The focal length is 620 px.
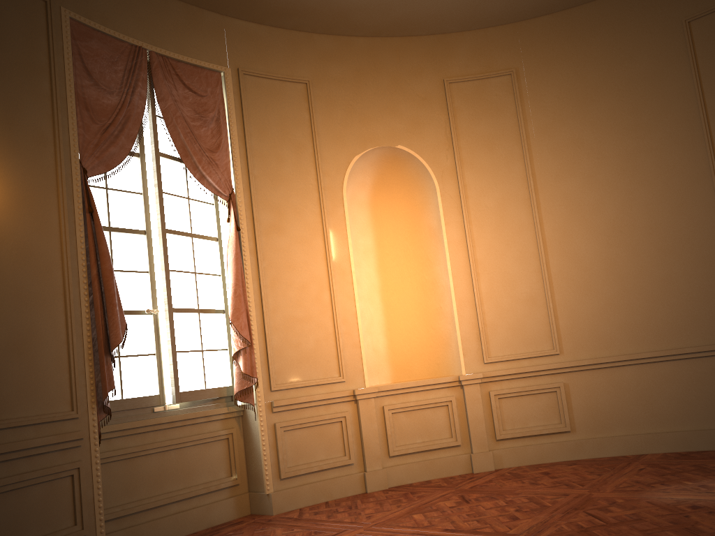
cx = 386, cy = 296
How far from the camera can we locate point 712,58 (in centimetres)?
540

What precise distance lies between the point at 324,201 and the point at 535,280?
2120mm

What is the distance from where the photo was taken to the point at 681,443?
5.39 meters

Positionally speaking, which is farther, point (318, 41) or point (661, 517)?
point (318, 41)

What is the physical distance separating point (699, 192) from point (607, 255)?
934 millimetres

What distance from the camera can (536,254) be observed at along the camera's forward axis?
5.89m

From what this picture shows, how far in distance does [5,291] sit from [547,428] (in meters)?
4.43

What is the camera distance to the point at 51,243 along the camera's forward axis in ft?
12.8

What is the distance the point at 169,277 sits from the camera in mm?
4728

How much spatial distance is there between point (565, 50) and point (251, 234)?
3.51m

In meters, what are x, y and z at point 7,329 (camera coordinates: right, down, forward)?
(-2.15, 0.19, 3.52)

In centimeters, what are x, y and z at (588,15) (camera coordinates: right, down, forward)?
(195, -270, 594)

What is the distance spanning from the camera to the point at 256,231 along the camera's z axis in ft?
17.2

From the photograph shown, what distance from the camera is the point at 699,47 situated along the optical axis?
5461 millimetres

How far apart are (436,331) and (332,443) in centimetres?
154

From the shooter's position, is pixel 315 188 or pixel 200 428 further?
pixel 315 188

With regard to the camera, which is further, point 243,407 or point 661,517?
point 243,407

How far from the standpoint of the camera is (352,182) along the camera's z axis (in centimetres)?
608

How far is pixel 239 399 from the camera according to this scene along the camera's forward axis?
198 inches

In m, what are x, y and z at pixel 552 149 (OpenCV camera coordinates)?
(1.60, -1.42, 5.95)

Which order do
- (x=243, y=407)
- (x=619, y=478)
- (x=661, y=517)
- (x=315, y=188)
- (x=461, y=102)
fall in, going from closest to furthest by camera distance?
1. (x=661, y=517)
2. (x=619, y=478)
3. (x=243, y=407)
4. (x=315, y=188)
5. (x=461, y=102)

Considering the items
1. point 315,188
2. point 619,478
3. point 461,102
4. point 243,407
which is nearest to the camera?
point 619,478

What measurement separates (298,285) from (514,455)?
2502 millimetres
